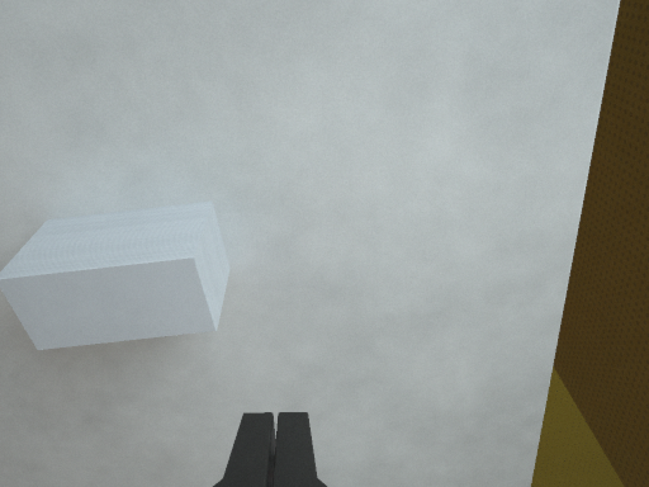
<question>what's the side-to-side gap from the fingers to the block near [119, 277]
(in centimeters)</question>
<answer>6.9 to the left</answer>
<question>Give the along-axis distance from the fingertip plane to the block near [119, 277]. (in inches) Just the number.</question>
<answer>3.3</answer>
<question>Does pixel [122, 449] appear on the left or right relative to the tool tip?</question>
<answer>left</answer>
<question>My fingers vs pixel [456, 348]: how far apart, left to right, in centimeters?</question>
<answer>9.0 to the right</answer>
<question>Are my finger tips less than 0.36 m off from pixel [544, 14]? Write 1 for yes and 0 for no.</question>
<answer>1</answer>
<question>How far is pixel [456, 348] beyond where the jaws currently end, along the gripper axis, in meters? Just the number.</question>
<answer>0.135</answer>
